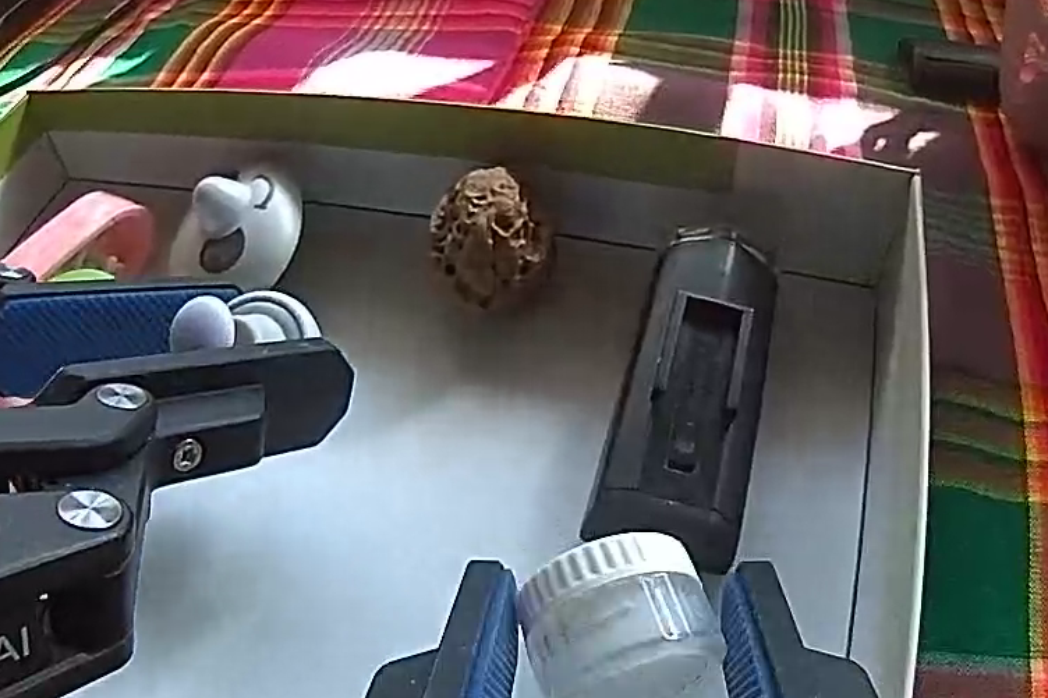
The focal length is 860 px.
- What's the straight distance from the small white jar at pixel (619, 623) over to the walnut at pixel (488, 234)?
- 8 cm
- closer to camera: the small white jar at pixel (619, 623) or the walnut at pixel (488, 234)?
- The small white jar
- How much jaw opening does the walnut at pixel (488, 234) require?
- 2 cm
